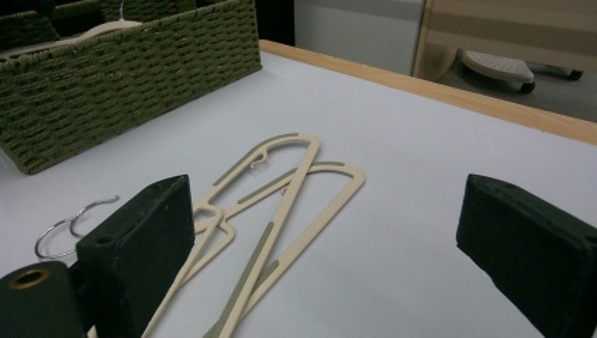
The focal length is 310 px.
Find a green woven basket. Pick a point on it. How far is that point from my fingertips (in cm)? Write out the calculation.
Where the fingertips would meet: pixel (322, 186), depth ≈ 11.2 cm
Green woven basket: pixel (83, 89), depth ≈ 35.8 cm
Ahead = object depth - fingertip depth = 35.8 - 11.2 = 24.6 cm
Right of the fingertips ≈ -26.1 cm
Down from the fingertips ≈ -10.0 cm
Straight-line distance = √(ahead² + right² + down²) = √(24.6² + (-26.1)² + (-10.0)²) = 37.2 cm
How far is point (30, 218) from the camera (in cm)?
30.4
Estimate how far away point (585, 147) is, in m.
0.33
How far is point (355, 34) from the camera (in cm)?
152.1
